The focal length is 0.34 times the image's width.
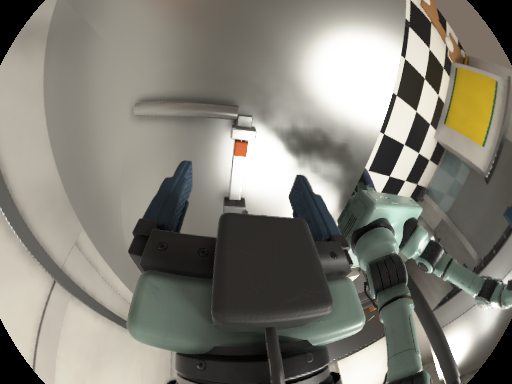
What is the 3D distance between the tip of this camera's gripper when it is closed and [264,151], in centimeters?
10.6

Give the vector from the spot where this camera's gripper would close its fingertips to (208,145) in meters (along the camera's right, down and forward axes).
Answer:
(-0.056, -0.055, 0.075)

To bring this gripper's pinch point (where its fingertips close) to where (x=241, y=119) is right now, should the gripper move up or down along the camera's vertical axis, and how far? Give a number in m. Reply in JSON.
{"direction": "up", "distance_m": 0.083}

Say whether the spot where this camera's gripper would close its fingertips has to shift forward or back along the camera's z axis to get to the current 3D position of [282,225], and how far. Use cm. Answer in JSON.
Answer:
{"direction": "back", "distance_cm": 10.2}

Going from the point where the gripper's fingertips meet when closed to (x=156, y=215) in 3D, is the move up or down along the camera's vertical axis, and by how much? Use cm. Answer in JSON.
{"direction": "down", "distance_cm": 2.4}

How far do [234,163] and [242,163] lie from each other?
0.012 meters

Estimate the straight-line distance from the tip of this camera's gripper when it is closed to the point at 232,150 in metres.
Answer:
0.100

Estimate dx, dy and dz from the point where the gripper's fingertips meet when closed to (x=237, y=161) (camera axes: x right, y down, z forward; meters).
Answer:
(-0.015, -0.033, 0.087)

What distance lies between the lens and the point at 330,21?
13.6 centimetres

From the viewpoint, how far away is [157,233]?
0.216 ft

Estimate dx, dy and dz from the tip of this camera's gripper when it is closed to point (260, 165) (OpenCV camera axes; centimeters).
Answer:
(1.8, -3.0, 10.4)

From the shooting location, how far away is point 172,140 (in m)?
0.220

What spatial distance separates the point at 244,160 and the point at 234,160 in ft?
0.047

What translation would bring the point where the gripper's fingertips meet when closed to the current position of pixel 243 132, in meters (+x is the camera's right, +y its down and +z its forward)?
(-0.004, -0.063, 0.047)

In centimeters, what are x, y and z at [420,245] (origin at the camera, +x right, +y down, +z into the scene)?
(61.0, 19.8, 40.7)

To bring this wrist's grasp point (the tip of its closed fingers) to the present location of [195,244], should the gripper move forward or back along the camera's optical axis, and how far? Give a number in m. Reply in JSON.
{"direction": "back", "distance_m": 0.091}

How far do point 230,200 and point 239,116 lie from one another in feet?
0.442

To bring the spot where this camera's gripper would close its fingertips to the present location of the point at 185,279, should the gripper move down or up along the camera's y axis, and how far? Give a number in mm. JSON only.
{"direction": "down", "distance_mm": 43}

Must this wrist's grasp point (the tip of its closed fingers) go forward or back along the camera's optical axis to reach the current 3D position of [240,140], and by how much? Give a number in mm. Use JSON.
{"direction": "forward", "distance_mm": 69}

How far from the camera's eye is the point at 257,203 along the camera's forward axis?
305 mm
